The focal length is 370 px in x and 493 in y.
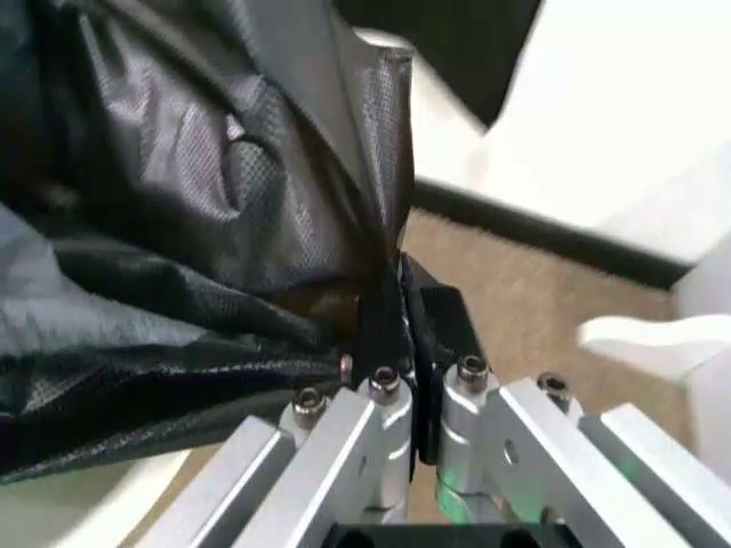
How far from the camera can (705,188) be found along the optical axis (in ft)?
1.521

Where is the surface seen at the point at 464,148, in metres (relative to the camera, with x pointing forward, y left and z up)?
(0.522, -0.146, 0.134)

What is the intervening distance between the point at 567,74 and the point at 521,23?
0.140 meters

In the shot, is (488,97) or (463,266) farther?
(463,266)

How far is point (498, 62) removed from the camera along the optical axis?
0.347m

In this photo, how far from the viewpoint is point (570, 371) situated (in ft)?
1.737

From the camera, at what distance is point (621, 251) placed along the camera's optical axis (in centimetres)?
57.1

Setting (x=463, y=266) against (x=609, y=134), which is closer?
(x=609, y=134)

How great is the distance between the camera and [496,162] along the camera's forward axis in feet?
1.719

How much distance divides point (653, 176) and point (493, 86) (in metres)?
0.274

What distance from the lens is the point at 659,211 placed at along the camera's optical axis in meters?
0.504

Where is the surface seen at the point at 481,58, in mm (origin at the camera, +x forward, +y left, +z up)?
(358, -118, 158)

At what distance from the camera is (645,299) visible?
589 millimetres

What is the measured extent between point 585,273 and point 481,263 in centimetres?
17.5

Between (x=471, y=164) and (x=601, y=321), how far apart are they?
0.256 m

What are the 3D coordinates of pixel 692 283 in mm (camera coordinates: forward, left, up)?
(544, -496, -9)

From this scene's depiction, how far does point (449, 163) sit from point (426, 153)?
0.117 feet

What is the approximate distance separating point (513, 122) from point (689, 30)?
174 mm

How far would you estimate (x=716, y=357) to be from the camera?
47.7 centimetres

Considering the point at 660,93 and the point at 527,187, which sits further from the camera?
the point at 527,187

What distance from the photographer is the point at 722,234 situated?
50.4 centimetres
